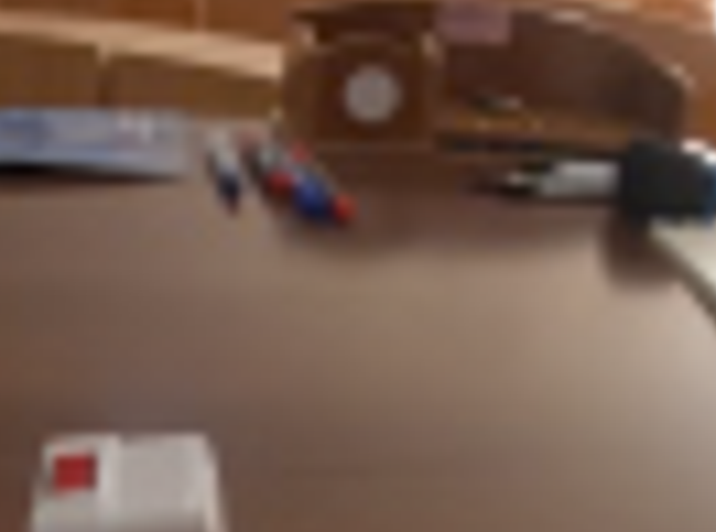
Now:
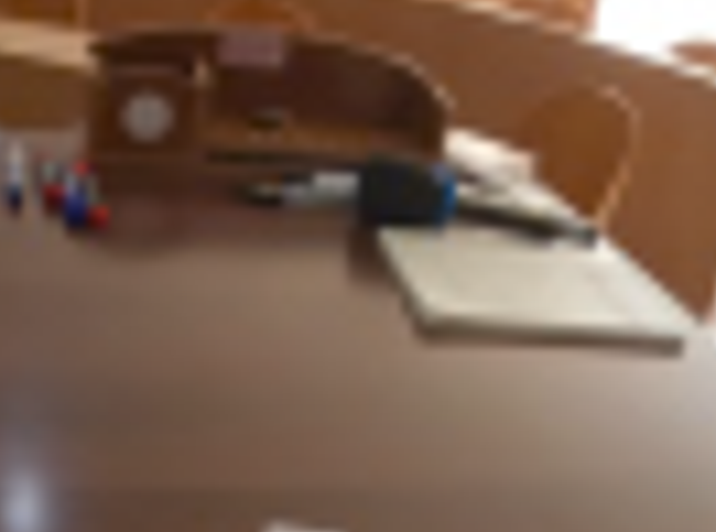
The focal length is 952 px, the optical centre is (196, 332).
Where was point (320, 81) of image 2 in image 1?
[534, 62]
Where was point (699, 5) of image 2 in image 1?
out of view
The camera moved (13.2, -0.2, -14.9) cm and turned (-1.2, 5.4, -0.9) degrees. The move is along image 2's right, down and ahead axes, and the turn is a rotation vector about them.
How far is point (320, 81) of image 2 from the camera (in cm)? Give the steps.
Same point in image 1: (534, 62)
Lens distortion: too large to triangulate
Depth ≈ 109.4 cm
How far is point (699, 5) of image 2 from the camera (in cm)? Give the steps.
Same point in image 1: out of view, so can't triangulate
Depth ≈ 518.8 cm
